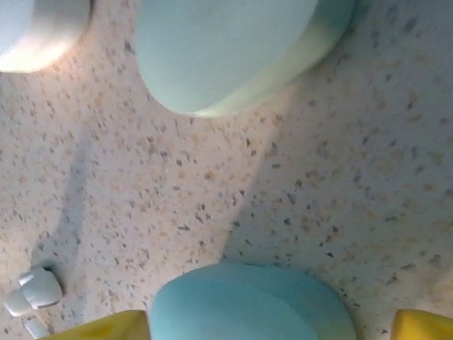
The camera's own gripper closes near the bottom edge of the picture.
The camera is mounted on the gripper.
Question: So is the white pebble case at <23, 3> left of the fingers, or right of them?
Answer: Left

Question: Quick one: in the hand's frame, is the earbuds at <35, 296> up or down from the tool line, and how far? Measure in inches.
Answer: 2.1 in down

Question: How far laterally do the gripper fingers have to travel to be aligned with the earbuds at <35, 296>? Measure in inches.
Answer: 4.0 in left

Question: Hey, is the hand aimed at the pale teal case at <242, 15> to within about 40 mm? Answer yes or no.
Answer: No

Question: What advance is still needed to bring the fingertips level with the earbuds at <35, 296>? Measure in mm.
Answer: 68 mm

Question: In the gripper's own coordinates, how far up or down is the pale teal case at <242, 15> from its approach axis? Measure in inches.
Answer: 2.6 in up

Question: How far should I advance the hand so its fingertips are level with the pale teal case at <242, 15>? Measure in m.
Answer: 0.027 m

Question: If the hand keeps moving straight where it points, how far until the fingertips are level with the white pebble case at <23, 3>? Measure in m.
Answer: 0.080 m

